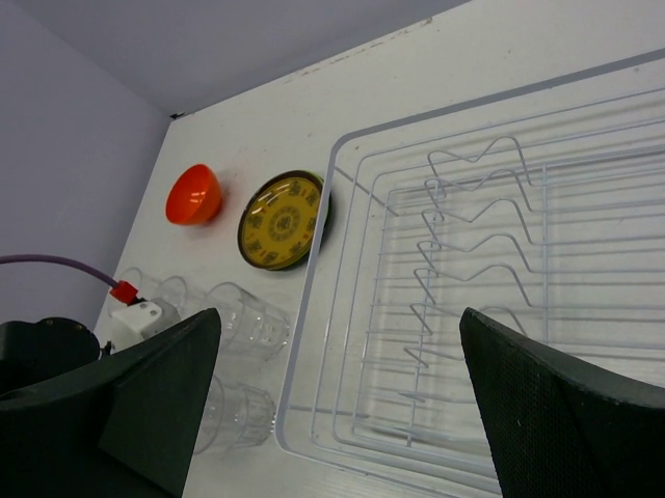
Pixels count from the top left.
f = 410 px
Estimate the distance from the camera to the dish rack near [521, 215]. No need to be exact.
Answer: about 0.40 m
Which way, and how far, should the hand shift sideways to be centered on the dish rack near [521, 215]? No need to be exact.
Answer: right 0.18 m
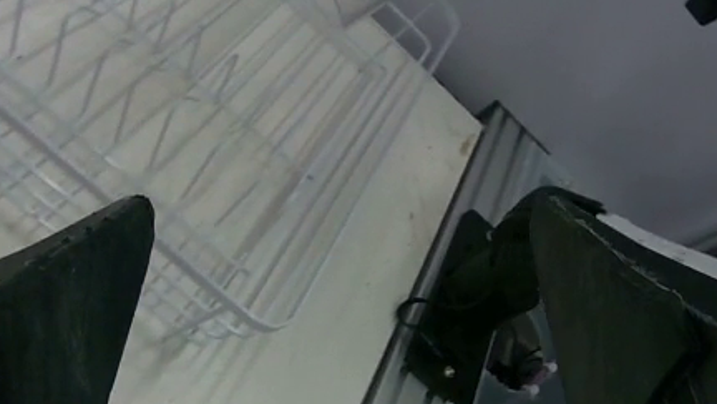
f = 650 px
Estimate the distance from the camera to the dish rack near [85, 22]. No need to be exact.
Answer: about 0.51 m
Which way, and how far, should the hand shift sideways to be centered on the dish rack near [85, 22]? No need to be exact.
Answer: left 0.22 m
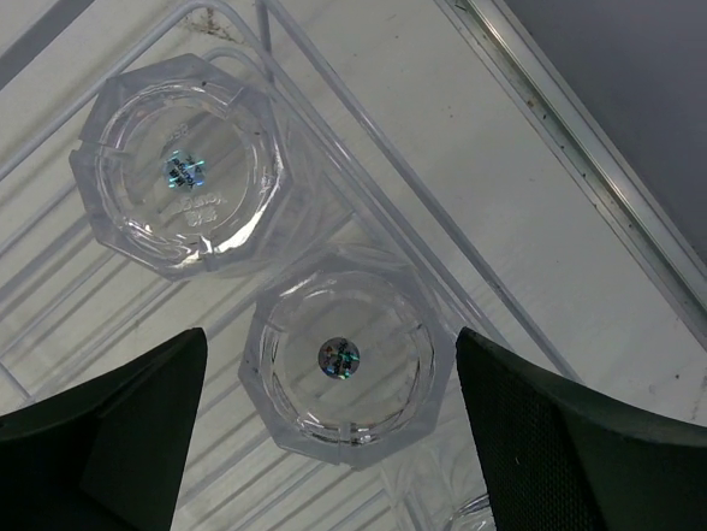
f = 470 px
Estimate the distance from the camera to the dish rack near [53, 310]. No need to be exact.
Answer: about 0.26 m
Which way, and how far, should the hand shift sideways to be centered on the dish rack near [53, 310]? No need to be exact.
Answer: left 0.15 m
